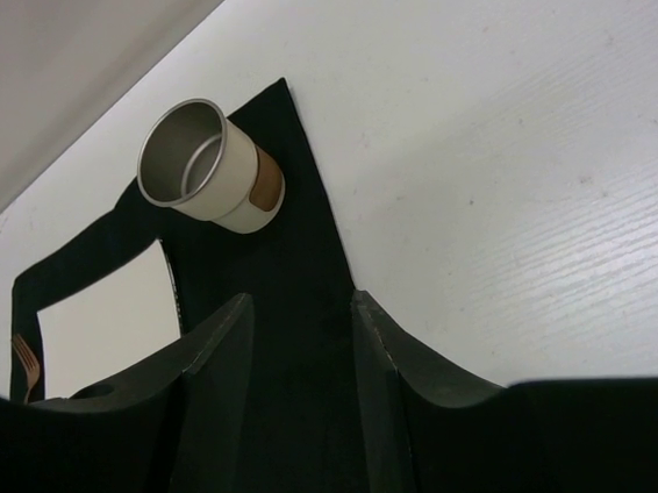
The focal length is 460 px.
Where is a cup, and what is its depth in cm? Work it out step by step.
Position in the image: (188, 172)
Endpoints: (145, 140), (284, 187)
Size in the image = sqrt((284 - 145)**2 + (187 - 140)**2) = 147 px
Physical size ~ 10.4 cm
Depth = focal length * physical size / size in the image = 460 * 10.4 / 147 = 32.5 cm
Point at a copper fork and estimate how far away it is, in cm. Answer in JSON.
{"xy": [26, 355], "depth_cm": 51.0}
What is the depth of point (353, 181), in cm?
32.6
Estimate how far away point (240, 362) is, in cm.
12.1
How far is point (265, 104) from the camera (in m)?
0.38
